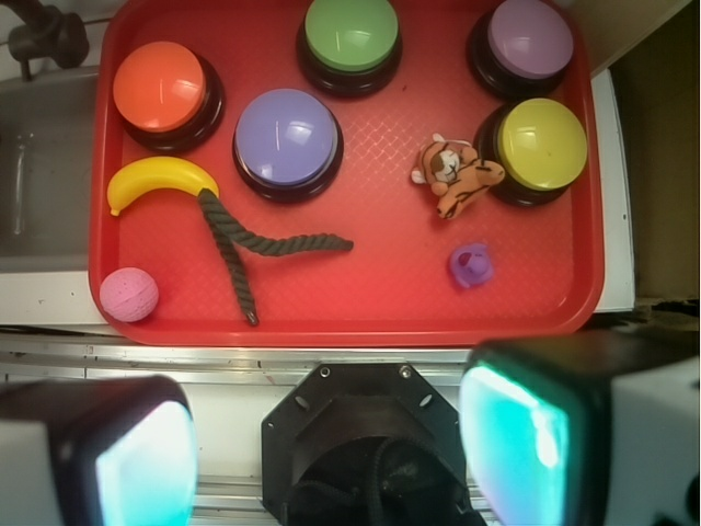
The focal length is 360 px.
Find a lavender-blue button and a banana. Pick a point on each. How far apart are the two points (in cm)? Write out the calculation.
Lavender-blue button: at (287, 138), depth ≈ 25.9 cm
Banana: at (160, 178), depth ≈ 27.5 cm
Gap across the image ≈ 10.3 cm
Depth gap = 27.5 - 25.9 = 1.6 cm
Total distance = √(gap across the image² + depth gap²) = √(10.3² + 1.6²) = 10.4 cm
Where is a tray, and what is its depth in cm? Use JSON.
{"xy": [363, 306], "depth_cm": 29.1}
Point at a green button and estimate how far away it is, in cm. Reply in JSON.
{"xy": [352, 33], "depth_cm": 26.9}
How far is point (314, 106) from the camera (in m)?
0.261
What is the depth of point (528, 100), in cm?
29.8
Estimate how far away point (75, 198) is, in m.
0.292
